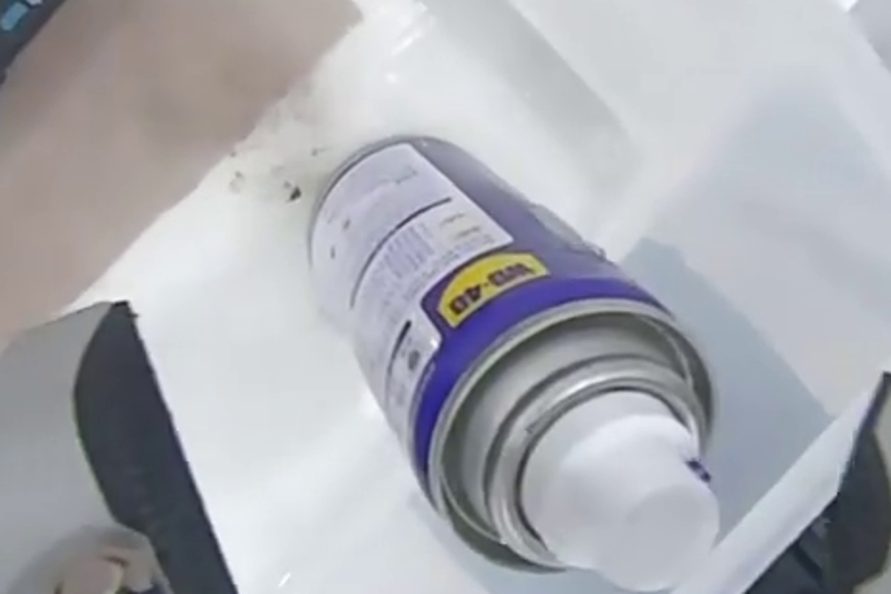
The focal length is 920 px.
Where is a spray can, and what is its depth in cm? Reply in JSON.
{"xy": [542, 393], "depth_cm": 11.6}
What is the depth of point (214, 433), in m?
0.209
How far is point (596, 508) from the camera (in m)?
0.111
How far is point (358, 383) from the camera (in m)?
0.216
